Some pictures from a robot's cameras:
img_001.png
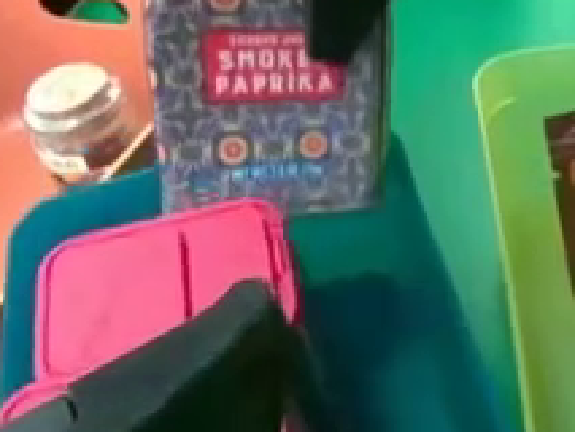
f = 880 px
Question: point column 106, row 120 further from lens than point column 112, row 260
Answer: yep

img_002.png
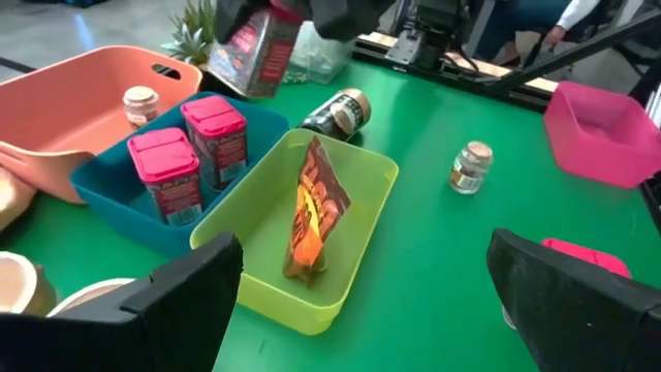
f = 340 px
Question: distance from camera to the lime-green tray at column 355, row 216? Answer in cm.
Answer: 37.6

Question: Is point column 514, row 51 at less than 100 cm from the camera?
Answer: nope

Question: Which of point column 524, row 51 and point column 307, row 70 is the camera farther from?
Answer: point column 524, row 51

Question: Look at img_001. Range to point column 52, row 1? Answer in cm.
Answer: 41.7

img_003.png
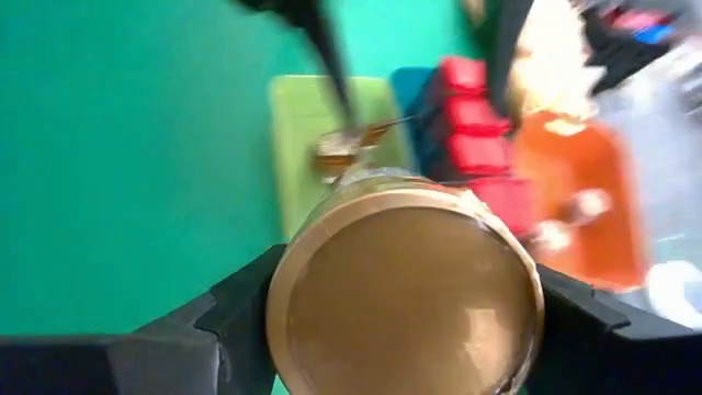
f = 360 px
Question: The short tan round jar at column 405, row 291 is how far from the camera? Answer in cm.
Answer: 7.9

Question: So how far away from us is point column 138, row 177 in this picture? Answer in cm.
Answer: 34.0

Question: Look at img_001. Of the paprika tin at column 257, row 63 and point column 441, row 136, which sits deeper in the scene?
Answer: point column 441, row 136

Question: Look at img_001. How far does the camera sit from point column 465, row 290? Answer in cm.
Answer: 32.6

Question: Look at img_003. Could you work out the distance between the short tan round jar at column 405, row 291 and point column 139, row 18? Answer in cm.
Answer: 46.7

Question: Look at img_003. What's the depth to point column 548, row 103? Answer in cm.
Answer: 49.1

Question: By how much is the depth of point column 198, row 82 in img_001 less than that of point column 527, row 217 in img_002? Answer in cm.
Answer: 17.9

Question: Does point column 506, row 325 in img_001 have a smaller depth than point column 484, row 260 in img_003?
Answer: nope

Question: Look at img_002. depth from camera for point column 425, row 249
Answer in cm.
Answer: 35.8

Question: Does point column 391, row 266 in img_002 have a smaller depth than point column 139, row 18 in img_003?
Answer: yep

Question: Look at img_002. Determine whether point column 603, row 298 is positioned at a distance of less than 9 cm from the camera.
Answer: yep

